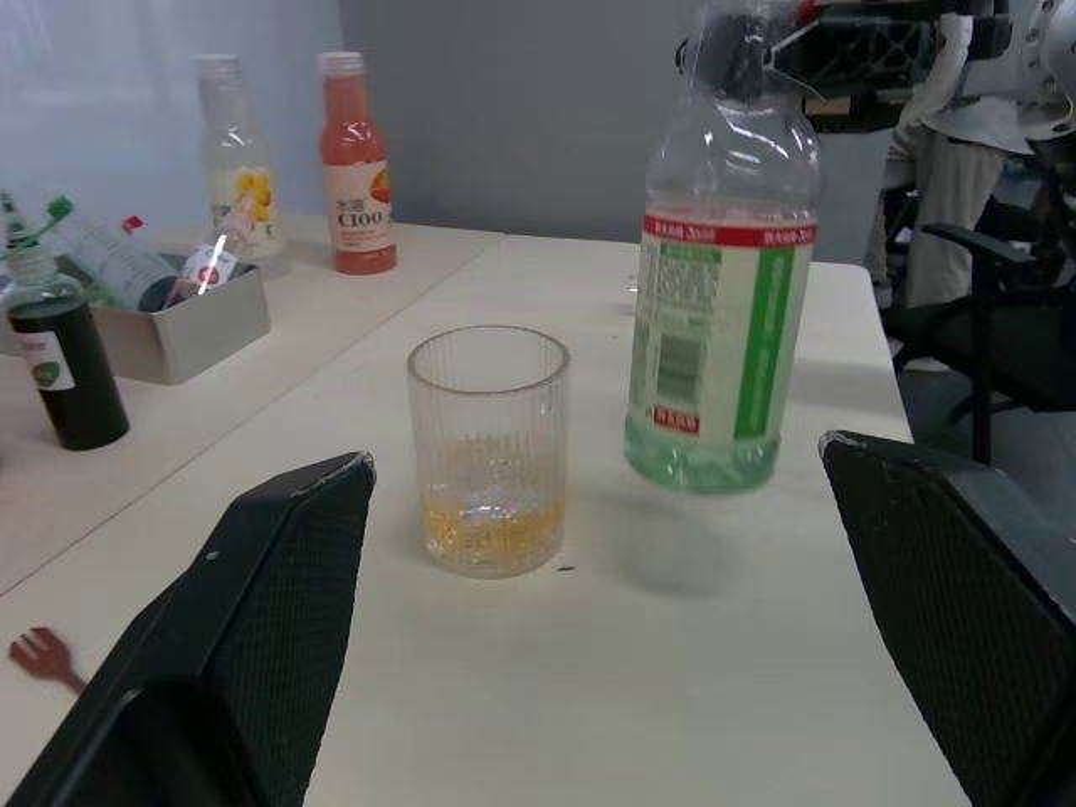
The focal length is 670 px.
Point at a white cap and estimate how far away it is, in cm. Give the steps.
Location: (214, 66)
Edges: (197, 67), (239, 67)
Apparent size = 239 - 197 = 42 px
Physical size: about 3.4 cm
Depth = focal length * physical size / apparent size = 670 * 3.4 / 42 = 54.2 cm
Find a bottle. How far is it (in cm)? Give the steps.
Location: (733, 175)
Edges: (643, 239), (809, 252)
Apparent size = sqrt((809 - 643)^2 + (252 - 239)^2) = 167 px
Physical size: about 5.7 cm
Depth = focal length * physical size / apparent size = 670 * 5.7 / 167 = 22.9 cm
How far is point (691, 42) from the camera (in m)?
0.228
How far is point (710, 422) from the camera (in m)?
0.247
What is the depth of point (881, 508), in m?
0.084
